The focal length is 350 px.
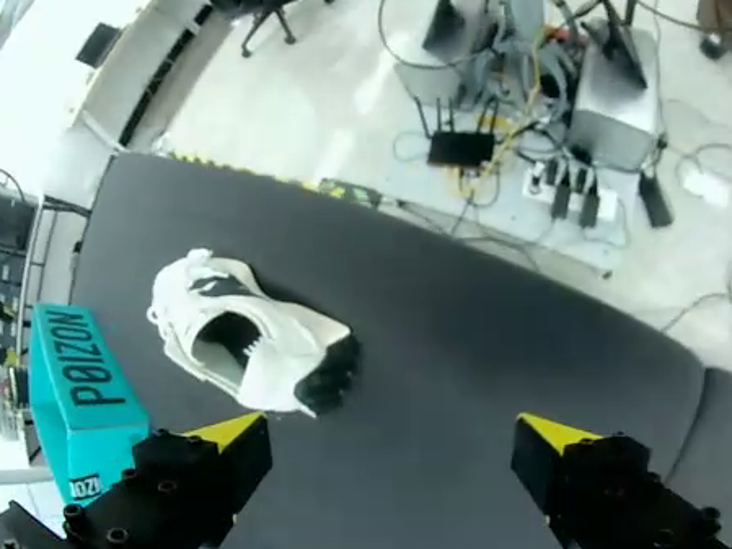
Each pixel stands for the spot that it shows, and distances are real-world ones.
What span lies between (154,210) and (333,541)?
0.578 m

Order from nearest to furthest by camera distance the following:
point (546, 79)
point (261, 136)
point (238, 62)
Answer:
point (546, 79) → point (261, 136) → point (238, 62)

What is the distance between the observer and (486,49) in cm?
77.4

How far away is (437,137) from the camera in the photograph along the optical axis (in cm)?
102.1

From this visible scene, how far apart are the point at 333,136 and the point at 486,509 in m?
1.382

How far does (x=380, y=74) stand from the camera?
1.314m

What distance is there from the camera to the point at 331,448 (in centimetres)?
30.5

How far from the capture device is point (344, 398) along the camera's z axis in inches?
12.18

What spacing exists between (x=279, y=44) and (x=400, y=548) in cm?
225.8

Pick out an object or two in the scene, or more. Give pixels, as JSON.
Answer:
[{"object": "sneaker", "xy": [248, 338]}]

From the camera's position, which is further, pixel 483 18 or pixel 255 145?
pixel 255 145

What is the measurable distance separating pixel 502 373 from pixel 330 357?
0.475 ft

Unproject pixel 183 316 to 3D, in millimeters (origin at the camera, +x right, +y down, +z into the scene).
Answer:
(-173, 38, 291)

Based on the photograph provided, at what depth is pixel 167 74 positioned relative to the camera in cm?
242.1

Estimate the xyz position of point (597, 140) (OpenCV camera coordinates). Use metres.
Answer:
(0.607, -0.368, 0.718)

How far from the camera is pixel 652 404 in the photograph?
0.629ft

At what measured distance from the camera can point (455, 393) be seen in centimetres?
26.8

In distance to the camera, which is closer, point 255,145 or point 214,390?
point 214,390
